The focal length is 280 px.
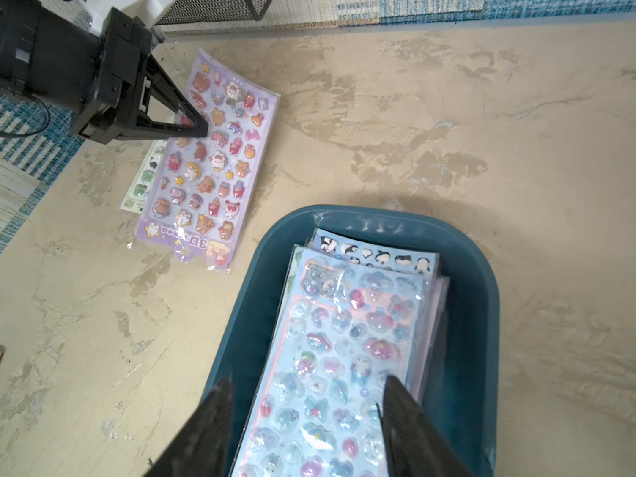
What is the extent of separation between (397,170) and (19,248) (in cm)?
56.9

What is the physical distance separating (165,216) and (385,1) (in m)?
0.401

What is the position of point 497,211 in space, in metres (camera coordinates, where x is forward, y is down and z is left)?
(0.253, -0.022, -0.154)

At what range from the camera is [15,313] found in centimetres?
36.9

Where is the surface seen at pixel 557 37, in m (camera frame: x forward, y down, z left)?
(0.310, -0.198, -0.252)

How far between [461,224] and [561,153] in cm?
10.4

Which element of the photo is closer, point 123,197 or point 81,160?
point 123,197

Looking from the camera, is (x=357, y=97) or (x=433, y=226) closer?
(x=433, y=226)

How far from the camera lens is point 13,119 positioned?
460 mm

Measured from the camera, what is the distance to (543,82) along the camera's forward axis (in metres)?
0.292

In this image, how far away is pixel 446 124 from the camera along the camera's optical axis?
0.993ft

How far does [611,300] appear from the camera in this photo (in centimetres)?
20.8

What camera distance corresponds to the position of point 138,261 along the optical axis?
1.136ft

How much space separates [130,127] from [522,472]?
1.174 ft

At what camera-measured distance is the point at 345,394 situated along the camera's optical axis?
18.9cm

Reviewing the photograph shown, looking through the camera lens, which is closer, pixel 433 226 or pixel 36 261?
pixel 433 226

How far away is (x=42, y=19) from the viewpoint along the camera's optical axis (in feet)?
0.593
